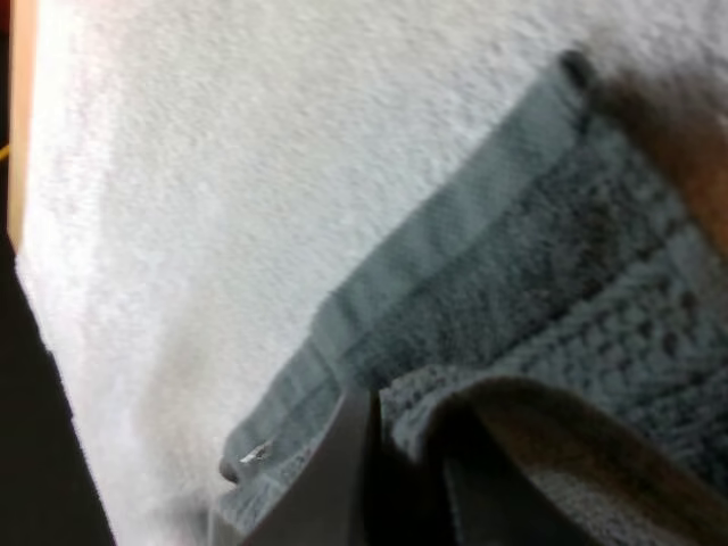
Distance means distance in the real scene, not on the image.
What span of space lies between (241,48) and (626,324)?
17.7cm

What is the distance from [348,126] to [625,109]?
0.096 meters

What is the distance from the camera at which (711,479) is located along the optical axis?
0.134 meters

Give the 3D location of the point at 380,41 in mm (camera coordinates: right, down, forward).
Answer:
(2, -66, 191)

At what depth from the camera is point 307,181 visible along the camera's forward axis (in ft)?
0.789

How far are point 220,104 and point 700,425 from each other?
21.6cm

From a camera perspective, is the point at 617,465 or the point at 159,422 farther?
the point at 159,422

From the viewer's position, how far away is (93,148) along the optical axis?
0.433 meters

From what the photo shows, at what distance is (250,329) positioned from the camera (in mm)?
310

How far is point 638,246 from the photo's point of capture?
0.140m

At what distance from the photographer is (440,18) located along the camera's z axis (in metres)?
0.170

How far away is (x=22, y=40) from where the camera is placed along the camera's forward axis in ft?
1.704

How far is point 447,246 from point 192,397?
257mm

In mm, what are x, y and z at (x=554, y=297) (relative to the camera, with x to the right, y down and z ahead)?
(41, 3, 158)

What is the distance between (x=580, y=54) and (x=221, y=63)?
16.9cm

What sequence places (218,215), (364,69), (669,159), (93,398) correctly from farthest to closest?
(93,398) > (218,215) > (364,69) > (669,159)

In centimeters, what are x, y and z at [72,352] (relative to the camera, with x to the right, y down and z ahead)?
(-27.8, 6.3, 64.8)

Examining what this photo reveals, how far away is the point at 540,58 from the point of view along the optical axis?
149 millimetres

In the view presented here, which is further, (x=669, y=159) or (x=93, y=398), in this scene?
(x=93, y=398)

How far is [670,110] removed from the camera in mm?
128

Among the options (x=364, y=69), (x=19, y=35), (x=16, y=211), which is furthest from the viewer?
(x=16, y=211)

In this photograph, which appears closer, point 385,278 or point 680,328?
point 680,328
